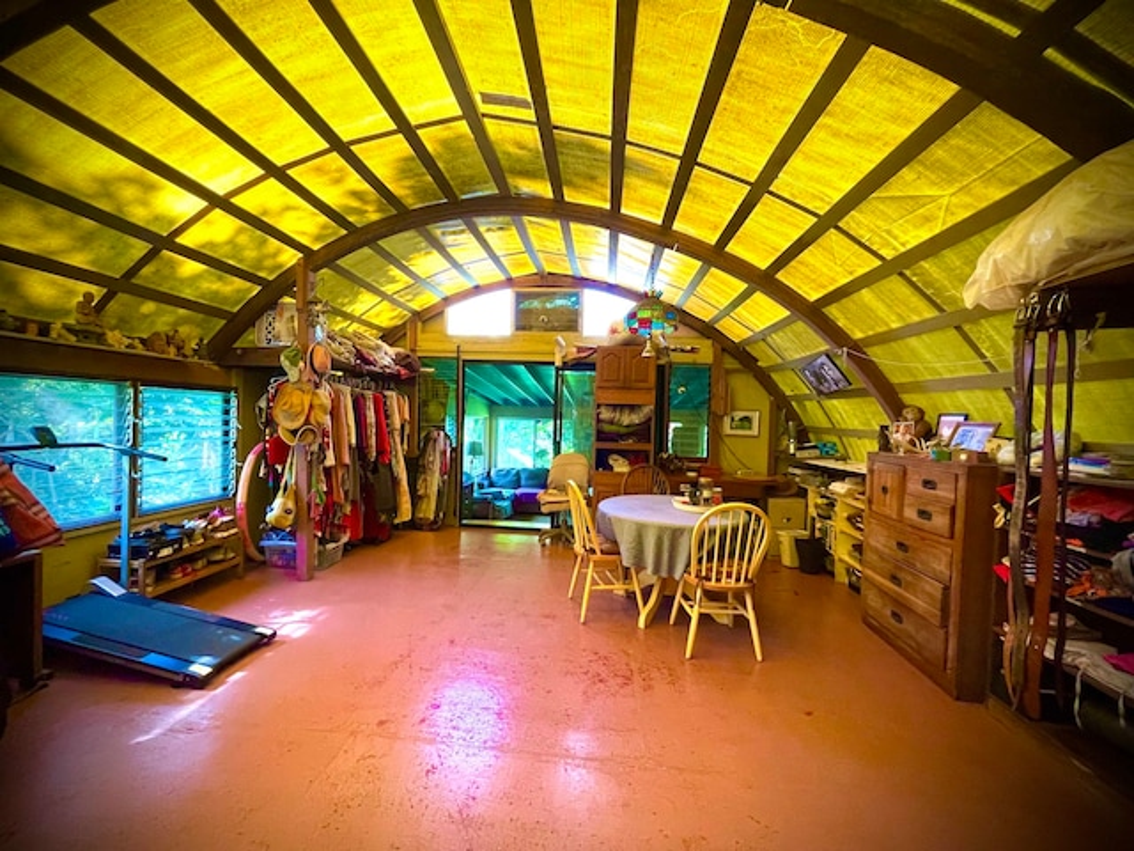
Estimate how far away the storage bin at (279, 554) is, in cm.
441.6
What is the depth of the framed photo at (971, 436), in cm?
309.7
